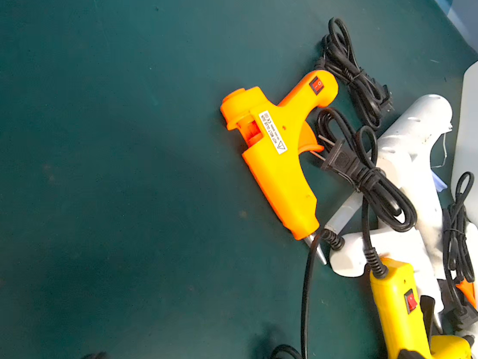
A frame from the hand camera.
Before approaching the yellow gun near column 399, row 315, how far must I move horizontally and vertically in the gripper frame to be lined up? right: 9.7 cm, then down: 7.6 cm
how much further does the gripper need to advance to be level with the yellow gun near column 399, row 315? about 7.6 cm
